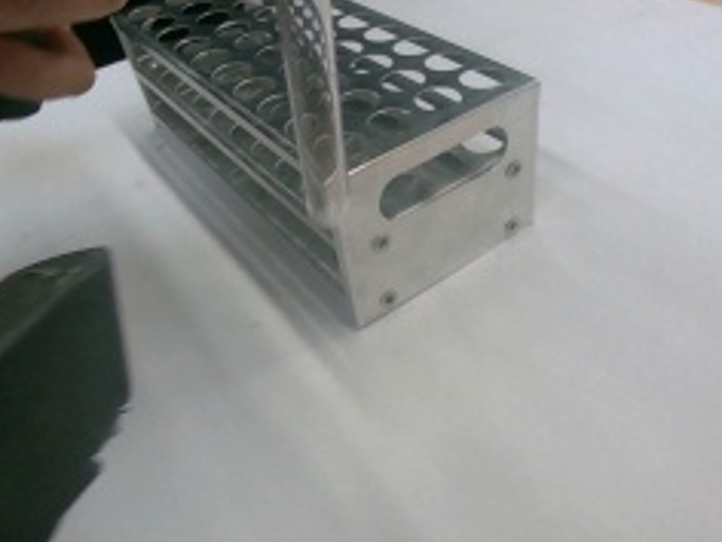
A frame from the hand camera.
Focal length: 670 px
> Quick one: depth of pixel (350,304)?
about 10.6 inches
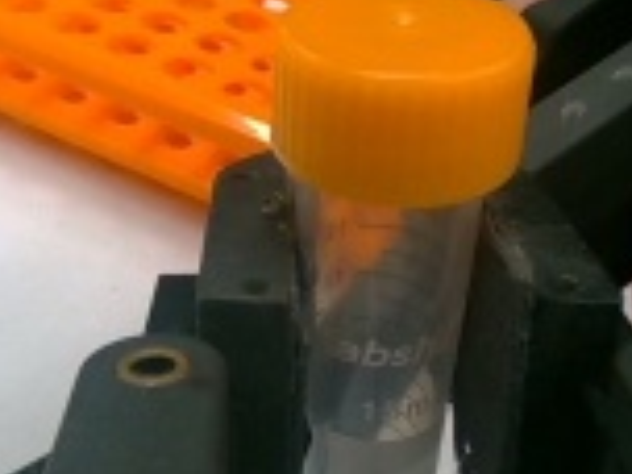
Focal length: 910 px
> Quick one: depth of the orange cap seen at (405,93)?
about 3.0 inches
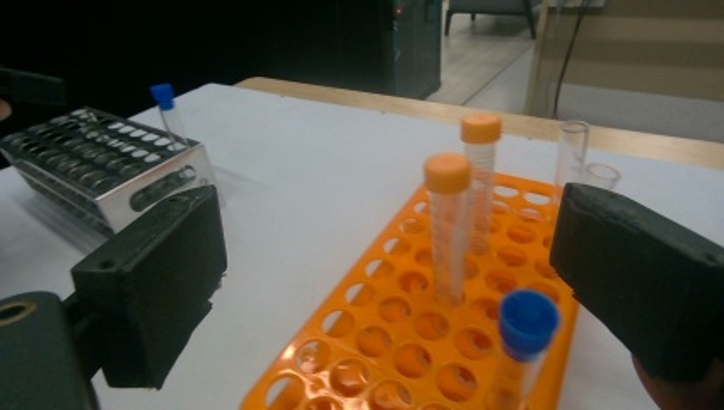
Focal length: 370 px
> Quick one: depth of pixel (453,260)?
about 7.3 inches
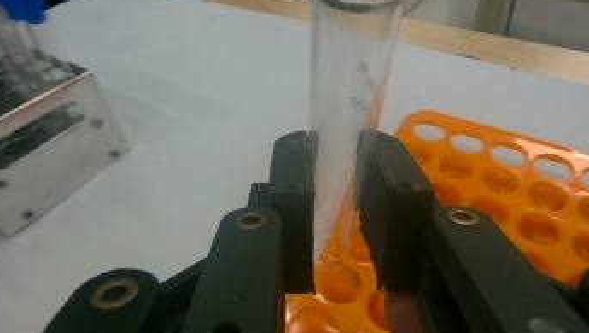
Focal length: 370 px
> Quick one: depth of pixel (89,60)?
about 16.7 inches
